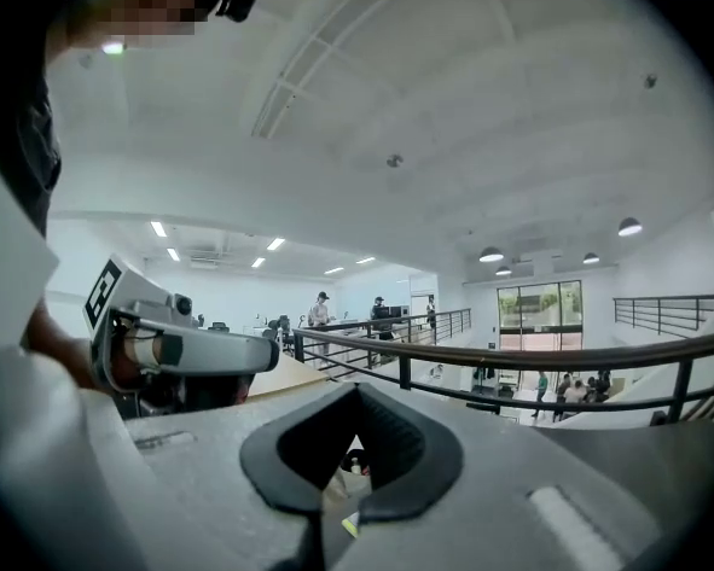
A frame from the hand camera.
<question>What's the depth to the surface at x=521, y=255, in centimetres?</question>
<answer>453.8 centimetres</answer>
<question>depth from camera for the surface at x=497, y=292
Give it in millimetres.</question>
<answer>5562 millimetres</answer>
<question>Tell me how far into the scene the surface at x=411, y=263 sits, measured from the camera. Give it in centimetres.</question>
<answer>368.6 centimetres</answer>
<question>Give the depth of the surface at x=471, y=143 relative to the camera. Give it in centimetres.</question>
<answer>204.5 centimetres</answer>
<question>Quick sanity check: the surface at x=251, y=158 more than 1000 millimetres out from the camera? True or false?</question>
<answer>True</answer>
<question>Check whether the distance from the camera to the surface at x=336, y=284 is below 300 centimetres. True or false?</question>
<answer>False</answer>
